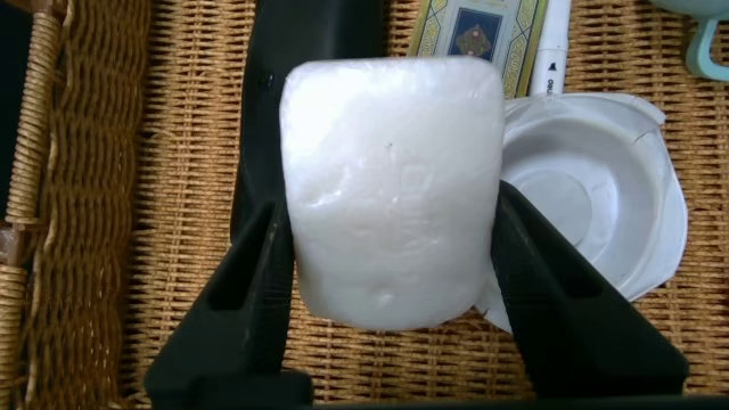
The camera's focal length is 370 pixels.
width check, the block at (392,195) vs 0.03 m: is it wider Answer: Yes
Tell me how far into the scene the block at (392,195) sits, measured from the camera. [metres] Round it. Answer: Around 0.10 m
